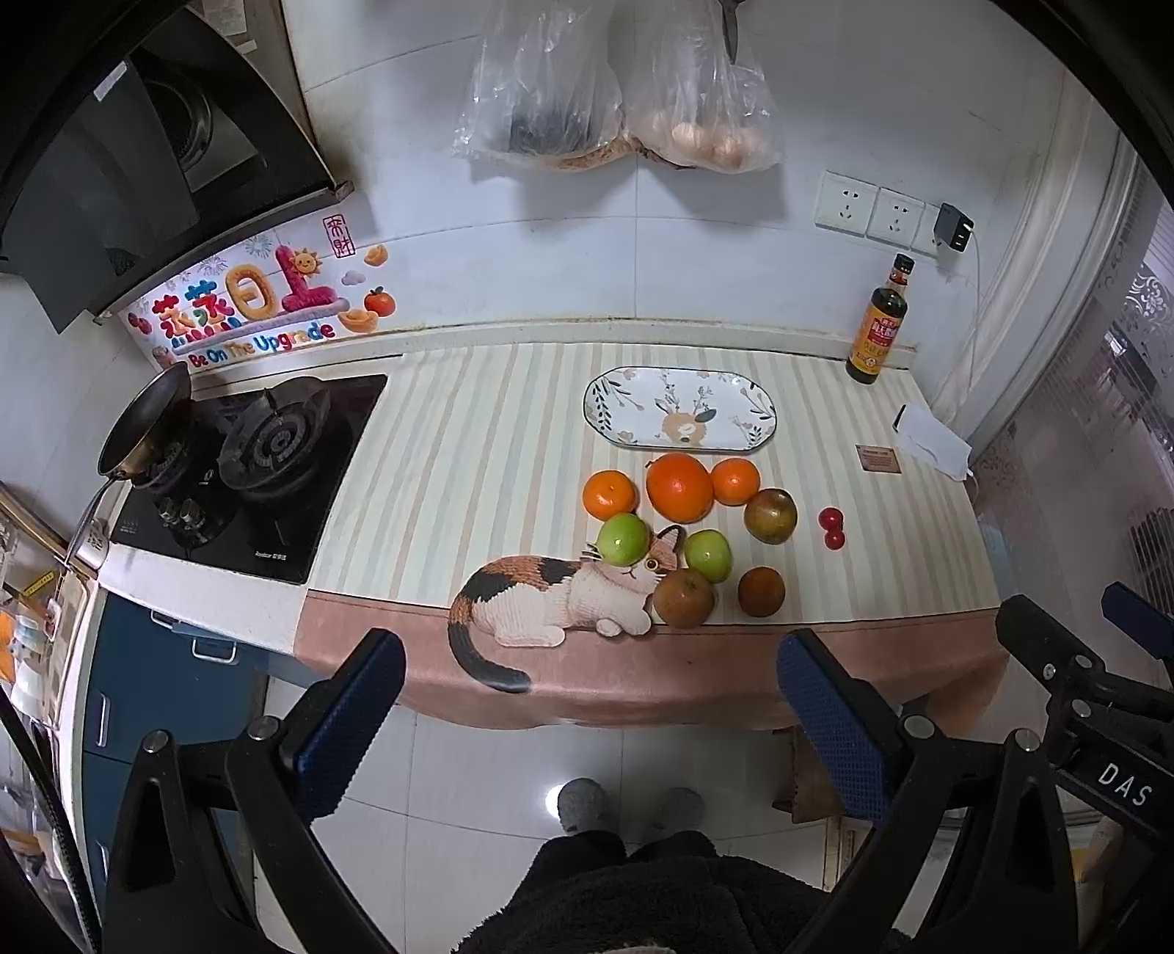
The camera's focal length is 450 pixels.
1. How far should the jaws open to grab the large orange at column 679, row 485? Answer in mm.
79 mm.
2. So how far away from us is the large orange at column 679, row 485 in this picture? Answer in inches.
20.1 in.
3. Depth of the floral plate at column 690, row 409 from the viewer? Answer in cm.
64.2 cm.
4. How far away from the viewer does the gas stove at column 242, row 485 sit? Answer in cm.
57.3 cm.
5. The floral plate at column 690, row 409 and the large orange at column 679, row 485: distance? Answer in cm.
18.1 cm.
